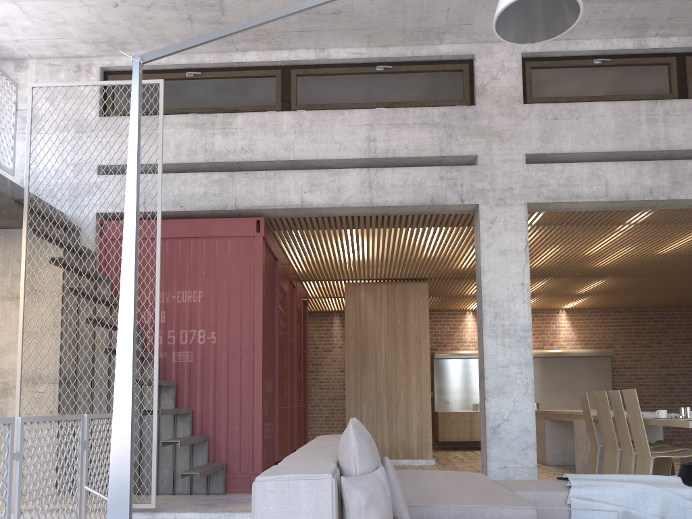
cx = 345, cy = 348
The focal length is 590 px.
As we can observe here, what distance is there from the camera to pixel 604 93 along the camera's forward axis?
6.72 metres

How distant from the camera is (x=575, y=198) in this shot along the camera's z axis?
6512 millimetres

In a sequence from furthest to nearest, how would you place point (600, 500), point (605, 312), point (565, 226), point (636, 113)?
point (605, 312), point (565, 226), point (636, 113), point (600, 500)

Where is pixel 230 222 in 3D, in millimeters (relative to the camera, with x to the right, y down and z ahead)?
(-1314, -1438, 6756)

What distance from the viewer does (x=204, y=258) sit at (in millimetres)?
6754

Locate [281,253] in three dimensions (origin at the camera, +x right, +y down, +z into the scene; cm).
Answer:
(-89, -132, 818)

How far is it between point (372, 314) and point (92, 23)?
593 cm

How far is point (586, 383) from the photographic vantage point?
44.9 ft

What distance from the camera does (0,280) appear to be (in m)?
6.70

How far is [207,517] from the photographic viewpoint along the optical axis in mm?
5355

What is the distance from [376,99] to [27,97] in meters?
4.05

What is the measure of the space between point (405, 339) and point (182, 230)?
4777 mm

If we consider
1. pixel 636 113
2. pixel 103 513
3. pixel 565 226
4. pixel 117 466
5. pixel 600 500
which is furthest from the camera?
pixel 565 226

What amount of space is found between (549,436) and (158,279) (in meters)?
7.06

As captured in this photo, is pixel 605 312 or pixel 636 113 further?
pixel 605 312

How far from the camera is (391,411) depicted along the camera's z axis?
33.7 feet

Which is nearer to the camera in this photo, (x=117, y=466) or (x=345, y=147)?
(x=117, y=466)

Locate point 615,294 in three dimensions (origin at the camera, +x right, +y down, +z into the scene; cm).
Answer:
(561, -112, 1234)

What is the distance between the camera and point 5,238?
22.1 feet

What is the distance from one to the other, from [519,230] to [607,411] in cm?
228

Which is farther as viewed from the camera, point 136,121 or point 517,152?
point 517,152

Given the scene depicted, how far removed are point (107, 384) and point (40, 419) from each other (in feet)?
8.60

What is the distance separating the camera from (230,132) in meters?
6.75
